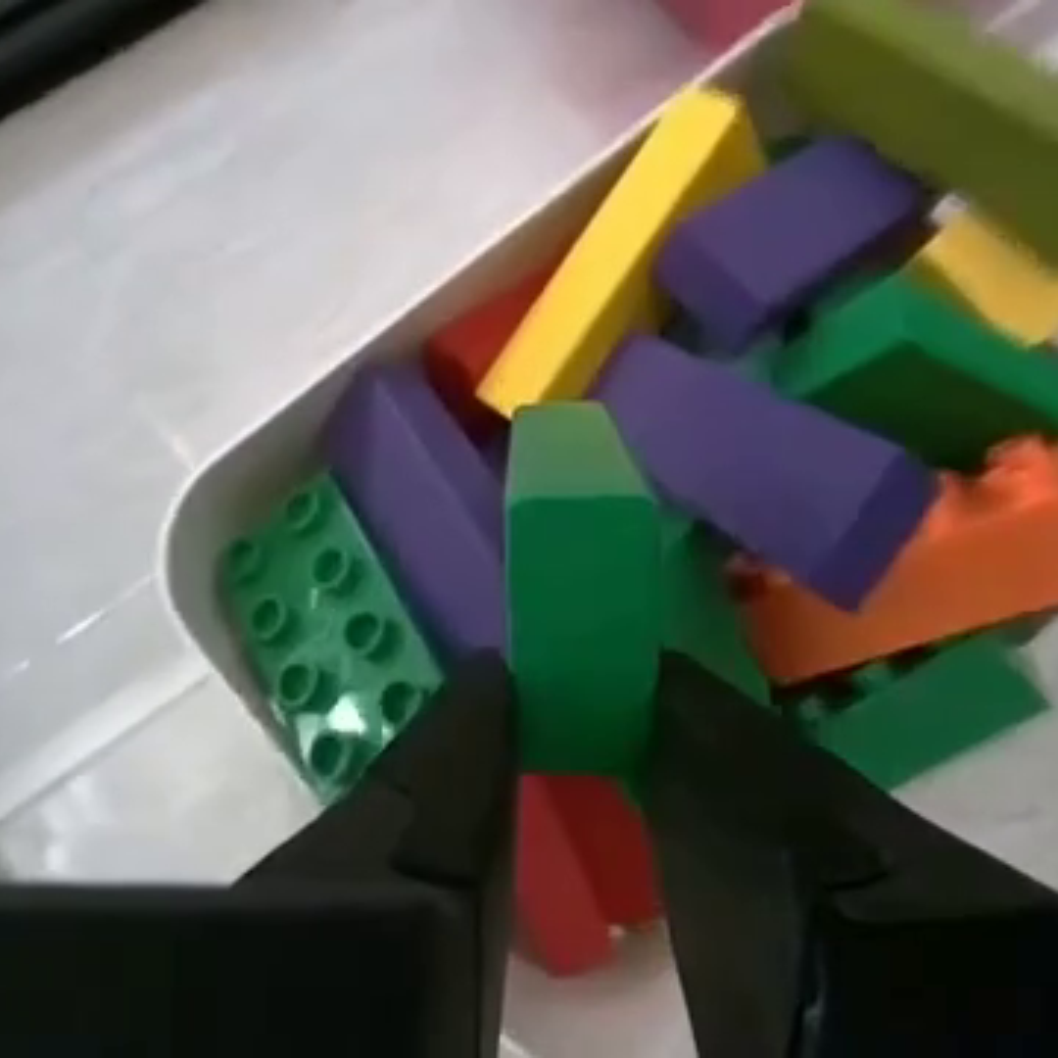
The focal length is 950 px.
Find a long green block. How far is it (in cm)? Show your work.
Position in the image: (580, 501)
Edges: (509, 589), (659, 589)
Span in the image = 659 - 509 = 150 px
Actual span ≈ 1.4 cm
Distance from the camera = focal length × actual span / span in the image = 950 × 1.4 / 150 = 8.9 cm
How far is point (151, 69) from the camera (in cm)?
28.4
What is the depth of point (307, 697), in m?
0.173
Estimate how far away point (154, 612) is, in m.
0.259
